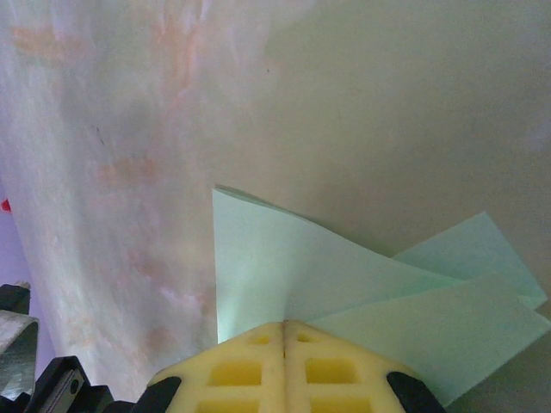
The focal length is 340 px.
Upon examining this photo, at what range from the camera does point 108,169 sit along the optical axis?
0.169 meters

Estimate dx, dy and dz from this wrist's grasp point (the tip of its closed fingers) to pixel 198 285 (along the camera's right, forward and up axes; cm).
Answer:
(-3.2, 3.6, 0.6)

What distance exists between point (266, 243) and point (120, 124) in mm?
95

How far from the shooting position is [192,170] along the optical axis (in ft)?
0.368

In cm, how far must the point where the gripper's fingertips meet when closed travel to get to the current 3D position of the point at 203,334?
5.6

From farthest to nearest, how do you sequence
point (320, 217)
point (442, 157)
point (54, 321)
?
1. point (54, 321)
2. point (320, 217)
3. point (442, 157)

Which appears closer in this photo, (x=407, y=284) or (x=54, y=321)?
(x=407, y=284)

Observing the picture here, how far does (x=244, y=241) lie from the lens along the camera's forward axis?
0.100m

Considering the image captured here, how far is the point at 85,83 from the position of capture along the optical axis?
0.164m

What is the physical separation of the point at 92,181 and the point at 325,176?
16.8 centimetres

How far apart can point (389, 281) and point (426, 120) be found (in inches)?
1.27

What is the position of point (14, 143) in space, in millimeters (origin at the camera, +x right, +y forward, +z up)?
(-285, 358, 69)

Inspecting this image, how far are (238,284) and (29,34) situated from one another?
228 mm

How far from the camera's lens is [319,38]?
0.067 metres

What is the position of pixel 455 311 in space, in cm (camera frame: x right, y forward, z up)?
(3.2, 6.0, -1.9)

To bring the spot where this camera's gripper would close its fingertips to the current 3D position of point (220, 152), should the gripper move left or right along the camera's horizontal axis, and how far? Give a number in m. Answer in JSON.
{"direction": "left", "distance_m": 0.019}

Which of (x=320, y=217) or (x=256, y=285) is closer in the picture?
(x=320, y=217)

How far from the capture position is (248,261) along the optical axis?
4.00 inches

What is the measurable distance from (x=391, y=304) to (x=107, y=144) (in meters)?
0.150

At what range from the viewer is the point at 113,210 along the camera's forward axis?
0.587 ft

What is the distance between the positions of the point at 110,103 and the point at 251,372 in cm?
13.1

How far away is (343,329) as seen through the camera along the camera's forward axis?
3.15 inches

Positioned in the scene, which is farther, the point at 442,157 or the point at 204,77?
the point at 204,77

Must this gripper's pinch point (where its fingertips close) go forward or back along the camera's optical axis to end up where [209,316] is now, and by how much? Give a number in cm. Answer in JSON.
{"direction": "forward", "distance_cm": 3.6}

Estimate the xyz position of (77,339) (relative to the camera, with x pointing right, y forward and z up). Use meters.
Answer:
(-0.217, 0.360, -0.144)

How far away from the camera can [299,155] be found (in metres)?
0.078

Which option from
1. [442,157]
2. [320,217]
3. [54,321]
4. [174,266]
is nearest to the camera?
[442,157]
